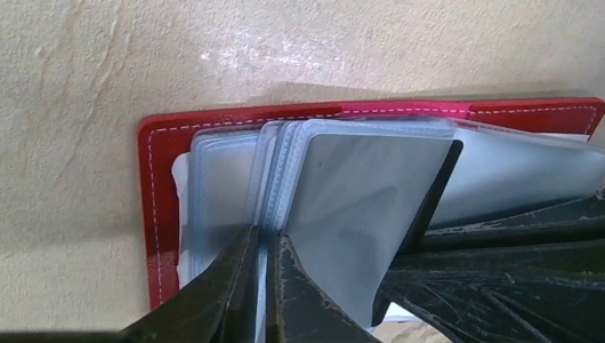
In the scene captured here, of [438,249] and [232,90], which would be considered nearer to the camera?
[232,90]

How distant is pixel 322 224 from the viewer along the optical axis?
0.156 metres

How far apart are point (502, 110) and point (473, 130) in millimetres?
16

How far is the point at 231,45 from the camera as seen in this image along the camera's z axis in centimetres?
12.3

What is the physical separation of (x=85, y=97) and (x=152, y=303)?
0.075 m

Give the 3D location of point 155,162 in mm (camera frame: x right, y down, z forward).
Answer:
(-40, -2, 132)

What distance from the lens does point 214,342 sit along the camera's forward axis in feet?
0.225

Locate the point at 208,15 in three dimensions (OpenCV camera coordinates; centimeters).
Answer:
(-2.3, -3.8, 11.7)

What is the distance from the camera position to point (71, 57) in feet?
0.364

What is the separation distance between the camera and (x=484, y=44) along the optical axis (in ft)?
0.501

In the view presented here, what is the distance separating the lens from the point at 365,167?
151mm

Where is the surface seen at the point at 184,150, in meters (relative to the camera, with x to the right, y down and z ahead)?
(-0.032, -0.006, 0.133)

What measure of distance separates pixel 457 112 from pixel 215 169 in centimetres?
8.2

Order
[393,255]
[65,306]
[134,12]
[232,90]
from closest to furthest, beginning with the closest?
[134,12] → [232,90] → [65,306] → [393,255]

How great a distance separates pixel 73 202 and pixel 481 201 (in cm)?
13.8

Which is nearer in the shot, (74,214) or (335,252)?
(74,214)

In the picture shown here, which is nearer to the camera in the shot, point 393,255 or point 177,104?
point 177,104

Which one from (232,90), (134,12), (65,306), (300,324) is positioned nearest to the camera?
(300,324)

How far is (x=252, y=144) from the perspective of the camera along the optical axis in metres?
0.135

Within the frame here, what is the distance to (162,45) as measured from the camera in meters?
0.117

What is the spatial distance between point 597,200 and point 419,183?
0.056 metres

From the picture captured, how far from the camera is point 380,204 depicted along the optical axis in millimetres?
161

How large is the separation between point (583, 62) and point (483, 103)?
0.042 metres
